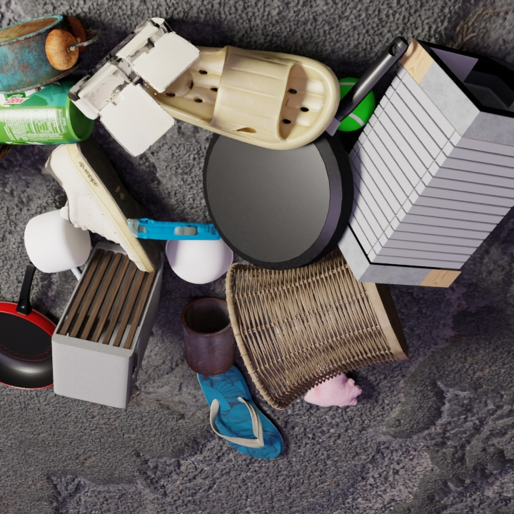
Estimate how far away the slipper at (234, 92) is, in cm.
78.4
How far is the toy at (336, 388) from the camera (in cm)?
115.9
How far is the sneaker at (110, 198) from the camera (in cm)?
97.8
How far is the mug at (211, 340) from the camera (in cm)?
110.9
